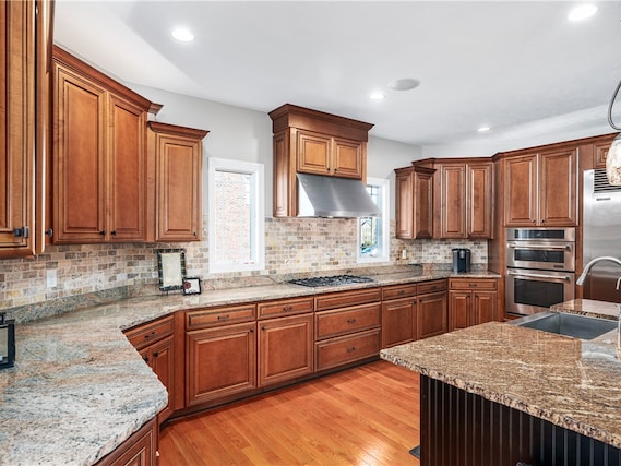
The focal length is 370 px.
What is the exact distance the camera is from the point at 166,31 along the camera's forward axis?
7.94ft

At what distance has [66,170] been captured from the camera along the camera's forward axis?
2.22 metres

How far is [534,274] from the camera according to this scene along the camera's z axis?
4.50 meters

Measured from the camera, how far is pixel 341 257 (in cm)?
465

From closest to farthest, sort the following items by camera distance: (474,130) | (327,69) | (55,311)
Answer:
1. (55,311)
2. (327,69)
3. (474,130)

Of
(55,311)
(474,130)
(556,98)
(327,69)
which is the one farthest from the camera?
(474,130)

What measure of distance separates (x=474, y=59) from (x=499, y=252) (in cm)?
295

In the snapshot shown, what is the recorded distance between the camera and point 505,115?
13.3ft

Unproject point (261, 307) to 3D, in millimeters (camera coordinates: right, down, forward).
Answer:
(-439, 665, 3314)

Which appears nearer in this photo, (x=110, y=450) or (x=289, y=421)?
(x=110, y=450)

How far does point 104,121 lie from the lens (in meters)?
2.50

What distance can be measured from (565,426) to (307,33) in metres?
2.44

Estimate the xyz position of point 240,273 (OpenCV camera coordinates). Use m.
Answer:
(-0.72, 0.42, 3.81)

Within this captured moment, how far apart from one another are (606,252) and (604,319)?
6.18 feet

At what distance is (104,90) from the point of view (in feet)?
8.17

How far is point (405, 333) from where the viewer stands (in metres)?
4.46

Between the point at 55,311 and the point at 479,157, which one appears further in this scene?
the point at 479,157

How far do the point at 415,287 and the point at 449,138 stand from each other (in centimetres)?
219

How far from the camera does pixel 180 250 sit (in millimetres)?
3427

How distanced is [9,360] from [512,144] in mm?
5743

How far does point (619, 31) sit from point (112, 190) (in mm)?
3512

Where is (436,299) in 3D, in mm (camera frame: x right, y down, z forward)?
(1648, 873, 4809)
